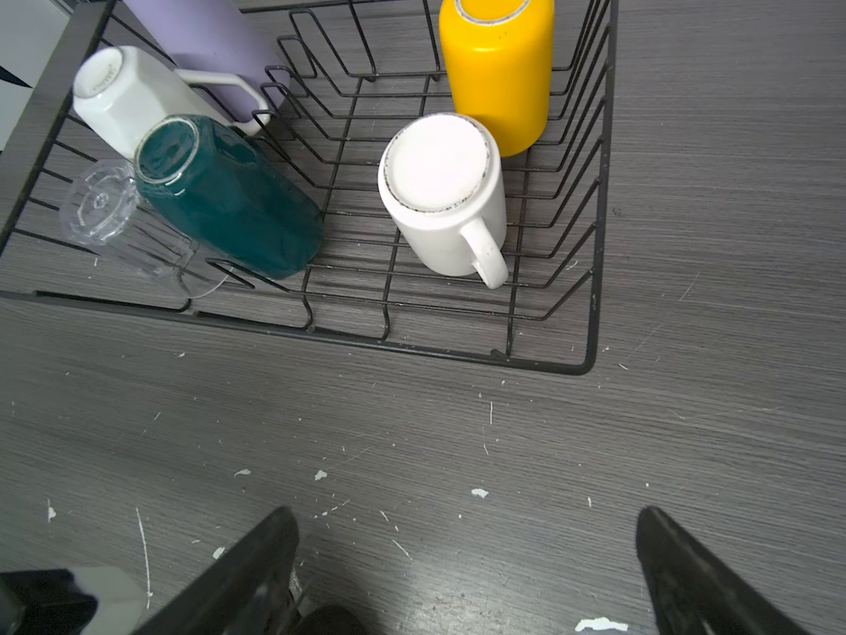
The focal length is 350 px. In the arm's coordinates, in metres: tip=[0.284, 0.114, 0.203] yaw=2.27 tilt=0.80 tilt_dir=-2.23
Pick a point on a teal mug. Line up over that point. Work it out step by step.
Teal mug: pixel (218, 190)
Going straight down, the gripper lands at: (525, 471)
Offset right in the image ~ -0.182 m
Offset up in the image ~ 0.161 m
Image right, in the arm's axes = (cos(yaw), sin(yaw)) = (cos(2.27), sin(2.27)) = (-0.644, 0.765)
Image up, in the arm's axes = (-sin(yaw), cos(yaw)) = (-0.765, -0.644)
Move = offset right * image right + offset up * image up = -0.182 * (-0.644, 0.765) + 0.161 * (-0.765, -0.644) = (-0.006, -0.243) m
Goal = tip + move = (0.284, 0.114) + (-0.006, -0.243) = (0.278, -0.129) m
Distance to move = sqrt((-0.006)**2 + (-0.243)**2) = 0.243 m
Already lined up (within 0.02 m)? 0.243 >= 0.02, so no
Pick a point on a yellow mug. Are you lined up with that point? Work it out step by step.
Yellow mug: pixel (496, 34)
Going straight down, the gripper lands at: (525, 471)
Offset right in the image ~ 0.000 m
Offset up in the image ~ 0.251 m
Image right, in the arm's axes = (cos(yaw), sin(yaw)) = (cos(2.27), sin(2.27)) = (-0.644, 0.765)
Image up, in the arm's axes = (-sin(yaw), cos(yaw)) = (-0.765, -0.644)
Move = offset right * image right + offset up * image up = 0.000 * (-0.644, 0.765) + 0.251 * (-0.765, -0.644) = (-0.192, -0.162) m
Goal = tip + move = (0.284, 0.114) + (-0.192, -0.162) = (0.092, -0.048) m
Distance to move = sqrt((-0.192)**2 + (-0.162)**2) = 0.251 m
Lined up (within 0.02 m)? 0.251 >= 0.02, so no
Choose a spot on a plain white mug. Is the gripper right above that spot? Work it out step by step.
Plain white mug: pixel (440, 166)
Going straight down, the gripper lands at: (525, 471)
Offset right in the image ~ -0.040 m
Offset up in the image ~ 0.175 m
Image right, in the arm's axes = (cos(yaw), sin(yaw)) = (cos(2.27), sin(2.27)) = (-0.644, 0.765)
Image up, in the arm's axes = (-sin(yaw), cos(yaw)) = (-0.765, -0.644)
Move = offset right * image right + offset up * image up = -0.040 * (-0.644, 0.765) + 0.175 * (-0.765, -0.644) = (-0.108, -0.143) m
Goal = tip + move = (0.284, 0.114) + (-0.108, -0.143) = (0.176, -0.029) m
Distance to move = sqrt((-0.108)**2 + (-0.143)**2) = 0.179 m
Lined up (within 0.02 m)? 0.179 >= 0.02, so no
